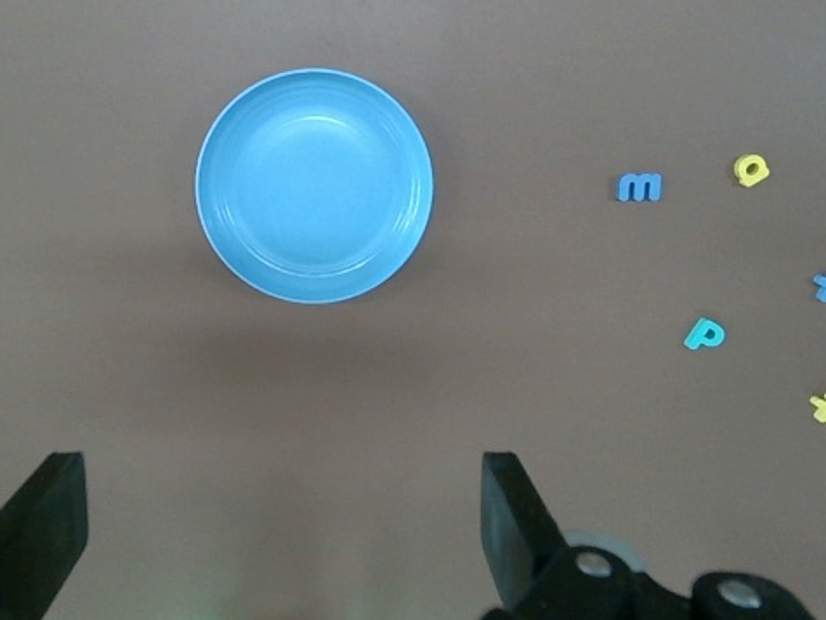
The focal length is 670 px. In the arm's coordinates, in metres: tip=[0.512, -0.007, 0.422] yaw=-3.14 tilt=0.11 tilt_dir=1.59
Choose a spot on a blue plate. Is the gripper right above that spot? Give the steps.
Blue plate: pixel (313, 171)
Where the gripper would land: (315, 187)
Offset right in the image ≈ -0.001 m
Offset up in the image ≈ 0.014 m
Image right, in the arm's axes = (cos(yaw), sin(yaw)) = (cos(-3.14), sin(-3.14)) = (-1.000, -0.002)
Image up, in the arm's axes = (-sin(yaw), cos(yaw)) = (0.002, -1.000)
Move = offset right · image right + offset up · image up = -0.001 · (-1.000, -0.002) + 0.014 · (0.002, -1.000) = (0.001, -0.014) m
New position = tip + move = (0.512, -0.007) + (0.001, -0.014) = (0.513, -0.021) m
Distance to move = √(0.001² + (-0.014)²) = 0.014 m
Lined up (within 0.02 m)? 0.014 < 0.02, so yes
